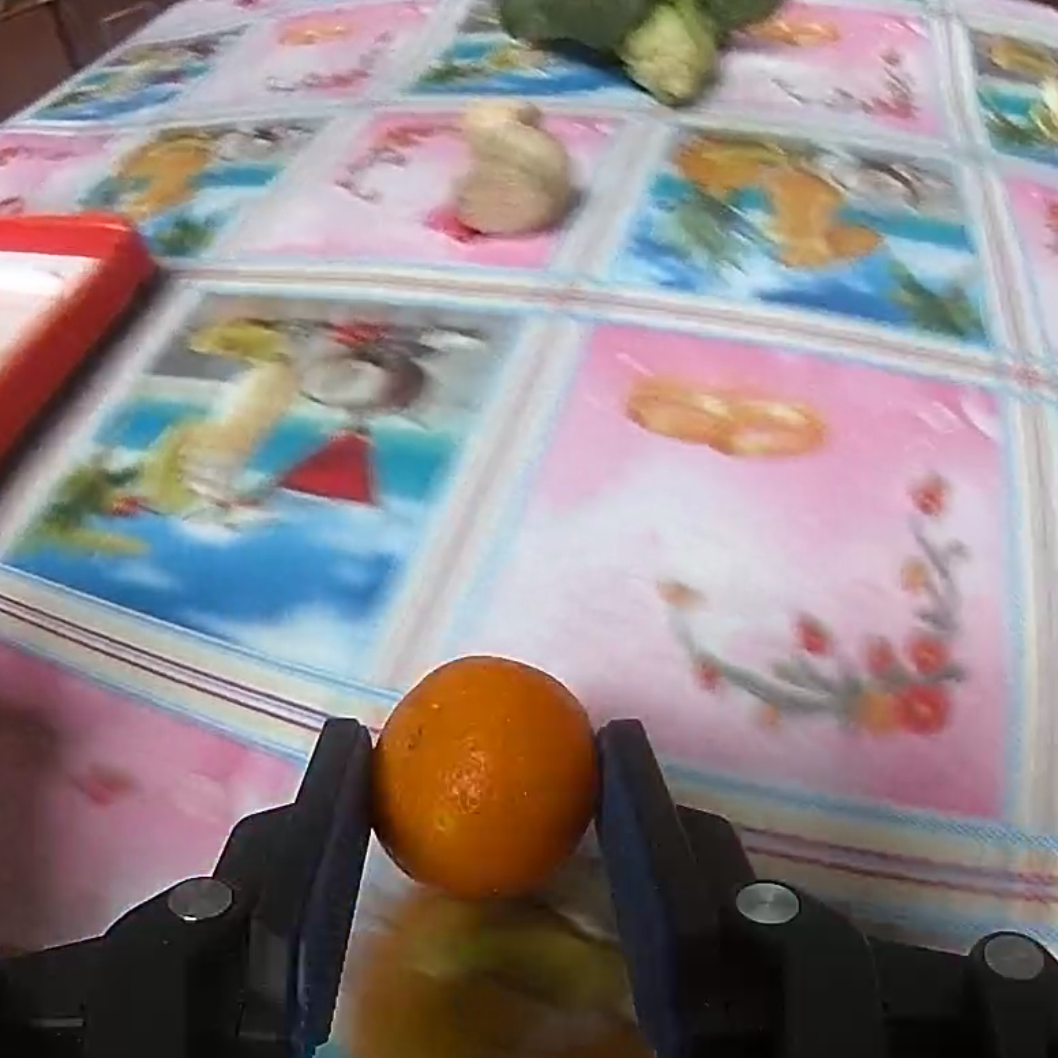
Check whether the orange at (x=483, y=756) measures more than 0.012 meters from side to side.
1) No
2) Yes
2
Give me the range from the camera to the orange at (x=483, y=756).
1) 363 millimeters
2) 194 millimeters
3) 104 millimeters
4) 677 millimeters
3
